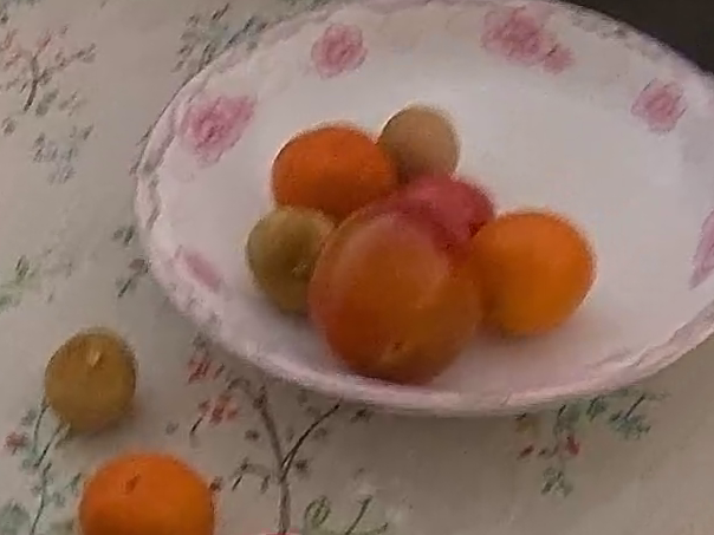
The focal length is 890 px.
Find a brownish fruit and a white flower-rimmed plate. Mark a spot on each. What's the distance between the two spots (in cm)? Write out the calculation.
Brownish fruit: at (283, 248), depth ≈ 22.4 cm
White flower-rimmed plate: at (572, 115), depth ≈ 27.4 cm
Difference across the image ≈ 11.2 cm
Depth difference = 27.4 - 22.4 = 5.0 cm
Straight-line distance = √(difference across the image² + depth difference²) = √(11.2² + 5.0²) = 12.3 cm
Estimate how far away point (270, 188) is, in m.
0.272
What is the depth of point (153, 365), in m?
0.248
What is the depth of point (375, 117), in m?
0.289
